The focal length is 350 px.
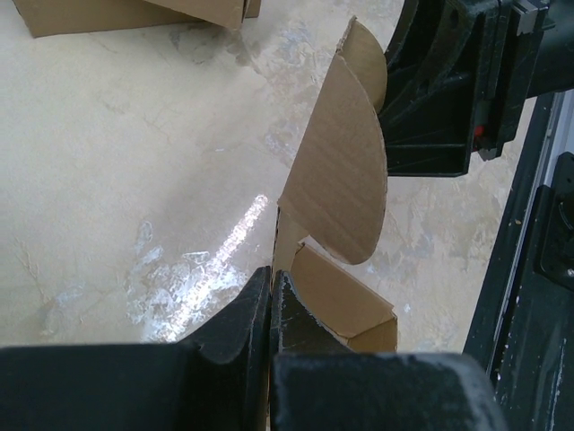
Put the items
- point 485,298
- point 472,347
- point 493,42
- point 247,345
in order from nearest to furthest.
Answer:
point 247,345, point 493,42, point 472,347, point 485,298

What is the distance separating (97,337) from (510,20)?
34.0 centimetres

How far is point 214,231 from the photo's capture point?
1.112 feet

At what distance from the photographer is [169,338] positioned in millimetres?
297

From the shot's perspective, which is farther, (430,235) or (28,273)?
(430,235)

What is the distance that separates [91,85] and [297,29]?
0.264 meters

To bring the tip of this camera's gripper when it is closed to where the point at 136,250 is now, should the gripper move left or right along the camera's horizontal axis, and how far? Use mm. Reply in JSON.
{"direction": "left", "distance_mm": 133}

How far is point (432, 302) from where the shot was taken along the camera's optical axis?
0.366 m

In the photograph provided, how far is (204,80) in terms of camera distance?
39.9 centimetres

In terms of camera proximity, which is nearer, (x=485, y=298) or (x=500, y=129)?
(x=500, y=129)

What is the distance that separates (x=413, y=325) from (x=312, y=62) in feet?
1.105

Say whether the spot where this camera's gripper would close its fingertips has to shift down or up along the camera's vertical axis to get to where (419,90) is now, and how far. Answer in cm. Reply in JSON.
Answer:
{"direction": "up", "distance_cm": 9.0}

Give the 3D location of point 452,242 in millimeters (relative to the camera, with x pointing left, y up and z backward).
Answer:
(-183, -28, -398)

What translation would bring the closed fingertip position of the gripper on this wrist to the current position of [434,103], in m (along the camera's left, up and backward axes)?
(-0.085, 0.086, -0.040)

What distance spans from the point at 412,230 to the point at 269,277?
29.8 cm

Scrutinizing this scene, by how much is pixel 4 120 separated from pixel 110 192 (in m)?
0.123

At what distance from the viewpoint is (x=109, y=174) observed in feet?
1.097

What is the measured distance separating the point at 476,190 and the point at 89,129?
17.57 inches

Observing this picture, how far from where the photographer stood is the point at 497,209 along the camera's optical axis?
432mm

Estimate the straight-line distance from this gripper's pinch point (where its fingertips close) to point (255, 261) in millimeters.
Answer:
192

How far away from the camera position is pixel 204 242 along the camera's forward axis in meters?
0.332

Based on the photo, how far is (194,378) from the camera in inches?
1.53

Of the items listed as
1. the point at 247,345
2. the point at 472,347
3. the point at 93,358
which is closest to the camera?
the point at 93,358

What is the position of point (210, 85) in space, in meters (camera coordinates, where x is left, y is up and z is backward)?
(0.094, 0.151, -0.398)

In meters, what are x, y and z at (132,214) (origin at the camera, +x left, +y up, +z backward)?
(0.150, 0.004, -0.326)

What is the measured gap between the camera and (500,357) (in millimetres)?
360

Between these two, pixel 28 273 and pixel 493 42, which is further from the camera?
pixel 28 273
